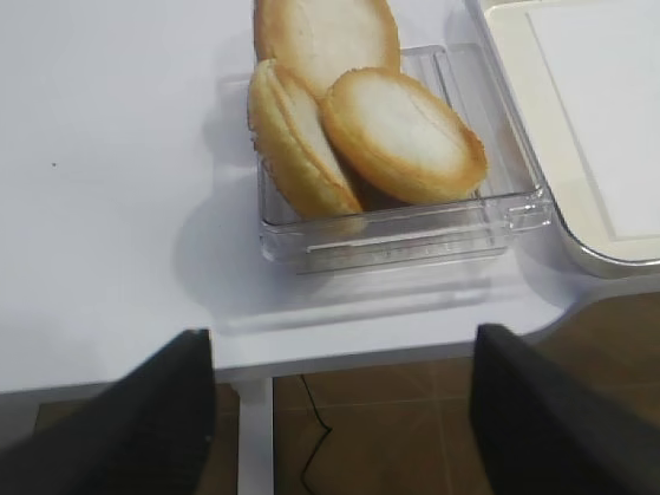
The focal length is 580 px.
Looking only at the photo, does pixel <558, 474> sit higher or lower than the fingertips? lower
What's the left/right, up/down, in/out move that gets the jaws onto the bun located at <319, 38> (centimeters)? 0.8 cm to the left, 6.5 cm up and 25.7 cm forward
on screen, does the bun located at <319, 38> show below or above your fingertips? above
